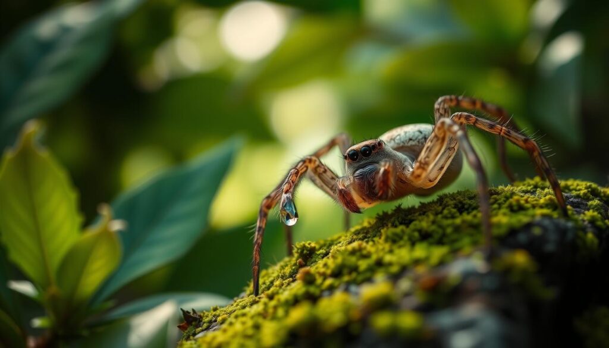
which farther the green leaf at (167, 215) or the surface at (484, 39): The surface at (484, 39)
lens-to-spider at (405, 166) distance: 12.1cm
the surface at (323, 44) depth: 18.9cm
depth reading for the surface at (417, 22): 19.6cm
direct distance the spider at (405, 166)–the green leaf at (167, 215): 4.1cm
